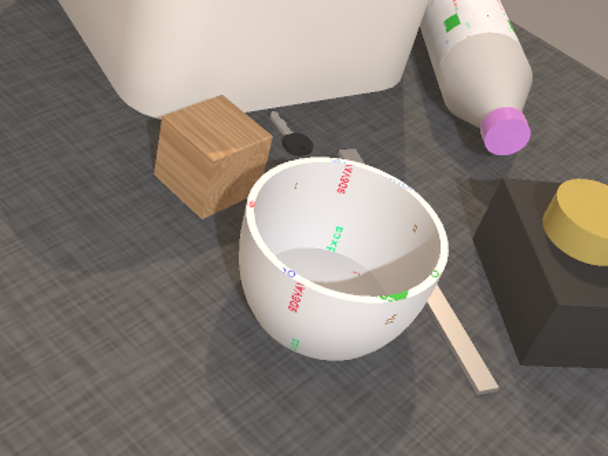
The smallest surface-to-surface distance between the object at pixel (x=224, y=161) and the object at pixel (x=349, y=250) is 1.3 in.
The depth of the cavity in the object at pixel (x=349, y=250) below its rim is 2.2 in.
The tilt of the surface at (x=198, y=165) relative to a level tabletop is 90°.
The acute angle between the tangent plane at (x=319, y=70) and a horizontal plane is 90°.
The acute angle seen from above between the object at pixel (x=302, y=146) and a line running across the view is 60°.
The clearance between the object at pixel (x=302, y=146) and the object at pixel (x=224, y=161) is 1.7 in.
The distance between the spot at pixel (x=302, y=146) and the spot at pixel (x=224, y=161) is 3.9 in.
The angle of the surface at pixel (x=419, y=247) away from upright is 5°.
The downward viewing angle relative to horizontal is 42°.
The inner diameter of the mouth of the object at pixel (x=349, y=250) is 3.8 in.
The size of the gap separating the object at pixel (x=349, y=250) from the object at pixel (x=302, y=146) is 3.1 in.
